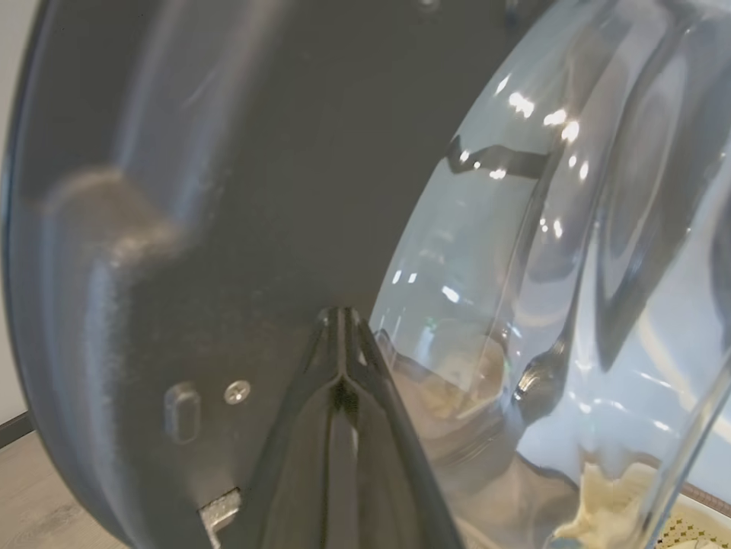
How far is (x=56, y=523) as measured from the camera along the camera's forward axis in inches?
21.06

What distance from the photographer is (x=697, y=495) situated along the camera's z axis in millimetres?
423

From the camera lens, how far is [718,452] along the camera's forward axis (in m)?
0.403

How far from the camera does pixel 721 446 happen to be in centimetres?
39.8

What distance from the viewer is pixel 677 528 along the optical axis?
42.1 centimetres
